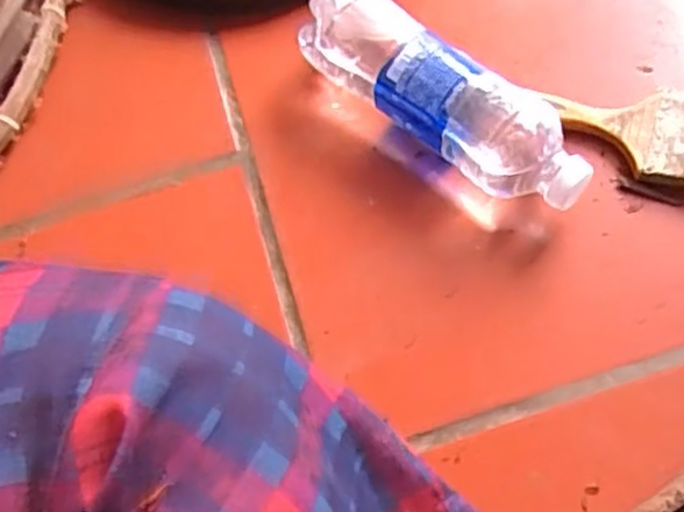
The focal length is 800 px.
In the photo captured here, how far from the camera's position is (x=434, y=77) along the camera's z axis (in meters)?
0.490

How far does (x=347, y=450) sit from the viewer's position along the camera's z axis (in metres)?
0.371

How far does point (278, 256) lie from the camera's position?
526 mm

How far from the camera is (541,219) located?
50.3 centimetres

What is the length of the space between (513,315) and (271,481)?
8.64 inches

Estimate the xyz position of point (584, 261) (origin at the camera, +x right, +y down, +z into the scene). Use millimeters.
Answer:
(152, 3, 485)

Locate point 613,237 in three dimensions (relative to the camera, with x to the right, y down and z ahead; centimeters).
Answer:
(17.2, -1.1, 48.8)

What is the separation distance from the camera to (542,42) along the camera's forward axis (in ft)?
1.848

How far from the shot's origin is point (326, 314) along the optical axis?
1.658 ft

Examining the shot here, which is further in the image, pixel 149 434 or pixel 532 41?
pixel 532 41

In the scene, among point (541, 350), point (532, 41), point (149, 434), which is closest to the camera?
point (149, 434)

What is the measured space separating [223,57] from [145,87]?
60 millimetres

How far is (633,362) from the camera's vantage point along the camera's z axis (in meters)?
0.458

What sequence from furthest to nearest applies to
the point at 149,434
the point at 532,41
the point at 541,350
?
the point at 532,41 > the point at 541,350 > the point at 149,434

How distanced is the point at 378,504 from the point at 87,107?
373mm

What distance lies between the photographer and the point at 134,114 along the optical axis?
1.982 feet

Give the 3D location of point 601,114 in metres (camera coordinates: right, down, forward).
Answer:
(0.171, -0.092, 0.512)

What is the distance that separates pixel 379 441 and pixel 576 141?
0.254m

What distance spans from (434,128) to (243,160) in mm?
139

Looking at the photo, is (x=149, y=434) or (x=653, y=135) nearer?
(x=149, y=434)

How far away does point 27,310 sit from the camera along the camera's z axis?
12.75 inches

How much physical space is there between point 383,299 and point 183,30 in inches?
10.06
